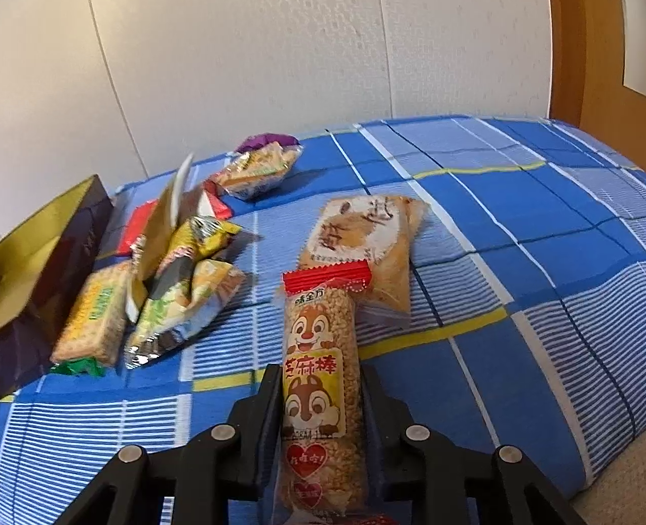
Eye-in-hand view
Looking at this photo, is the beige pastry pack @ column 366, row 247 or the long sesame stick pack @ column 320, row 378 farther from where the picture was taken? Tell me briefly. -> Probably the beige pastry pack.
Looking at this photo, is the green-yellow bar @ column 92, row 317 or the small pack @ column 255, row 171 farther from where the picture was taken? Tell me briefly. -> Probably the small pack.
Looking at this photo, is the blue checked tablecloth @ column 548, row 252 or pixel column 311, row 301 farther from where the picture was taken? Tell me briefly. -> Probably the blue checked tablecloth @ column 548, row 252.
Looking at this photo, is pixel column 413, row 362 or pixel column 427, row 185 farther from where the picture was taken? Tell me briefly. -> Probably pixel column 427, row 185.
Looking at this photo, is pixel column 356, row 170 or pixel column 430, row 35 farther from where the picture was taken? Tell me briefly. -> Probably pixel column 430, row 35.
